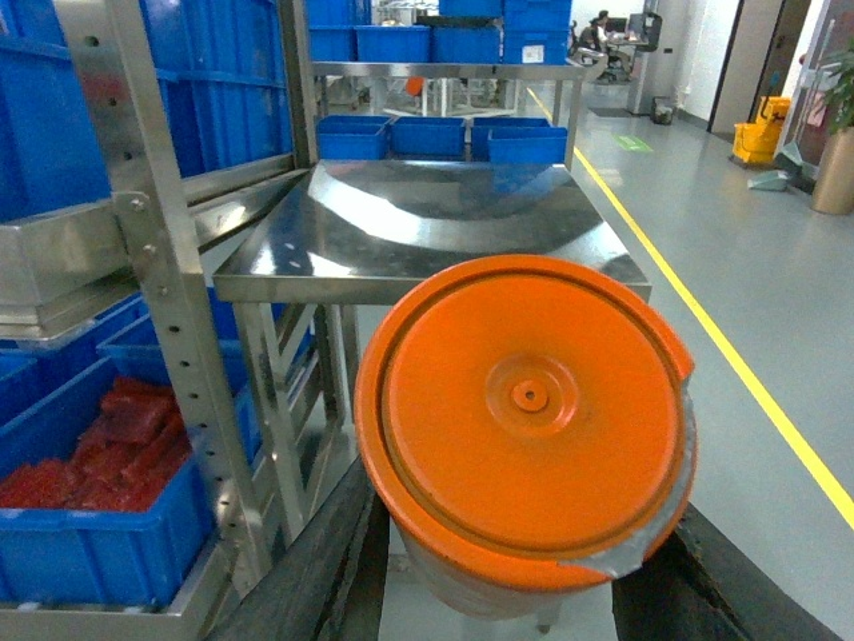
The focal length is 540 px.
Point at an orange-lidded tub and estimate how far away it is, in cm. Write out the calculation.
Position in the image: (526, 430)
Edge pixels: (469, 262), (596, 584)
Apparent size = √((596 − 469)² + (584 − 262)²) = 346 px
True size ≈ 4.2 cm
Depth = focal length × true size / apparent size = 540 × 4.2 / 346 = 6.6 cm
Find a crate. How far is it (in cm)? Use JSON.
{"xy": [60, 554], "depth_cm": 69.7}
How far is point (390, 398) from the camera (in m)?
0.066
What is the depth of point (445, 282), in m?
0.071
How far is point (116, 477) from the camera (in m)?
0.873
